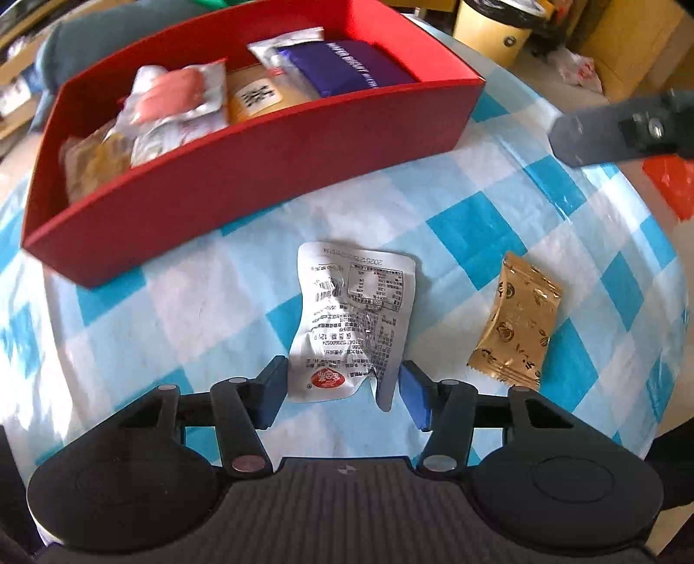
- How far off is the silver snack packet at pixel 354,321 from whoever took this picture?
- Depth: 16.3 cm.
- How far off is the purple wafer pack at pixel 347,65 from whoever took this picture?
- Depth: 19.2 cm.
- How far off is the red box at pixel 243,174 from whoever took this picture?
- Depth: 15.0 cm.
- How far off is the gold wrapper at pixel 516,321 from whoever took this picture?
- Depth: 17.4 cm.
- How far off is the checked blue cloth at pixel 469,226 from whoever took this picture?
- Depth: 20.1 cm.
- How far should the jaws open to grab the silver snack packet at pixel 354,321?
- Something like 5.7 cm.
